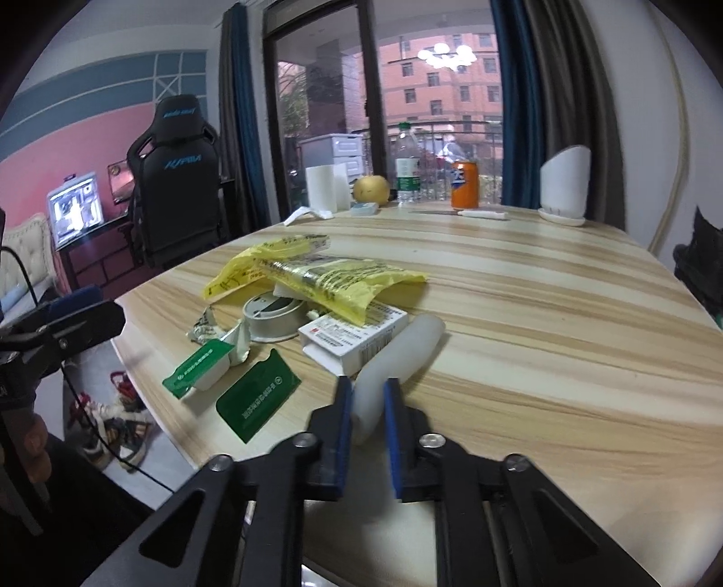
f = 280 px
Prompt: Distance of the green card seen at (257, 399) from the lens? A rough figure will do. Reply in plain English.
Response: The green card seen at (257, 399) sits 12 centimetres from the camera.

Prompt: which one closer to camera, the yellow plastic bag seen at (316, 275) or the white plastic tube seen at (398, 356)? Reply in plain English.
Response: Weighing the yellow plastic bag seen at (316, 275) against the white plastic tube seen at (398, 356) for camera distance, the nearer is the white plastic tube.

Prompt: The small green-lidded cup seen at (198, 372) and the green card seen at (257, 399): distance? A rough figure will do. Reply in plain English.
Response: The real-world distance between the small green-lidded cup seen at (198, 372) and the green card seen at (257, 399) is approximately 5 centimetres.

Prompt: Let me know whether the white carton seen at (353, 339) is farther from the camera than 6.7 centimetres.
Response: Yes

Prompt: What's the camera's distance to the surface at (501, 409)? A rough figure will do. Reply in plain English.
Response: From the viewpoint of this photo, the surface at (501, 409) is 12 centimetres away.

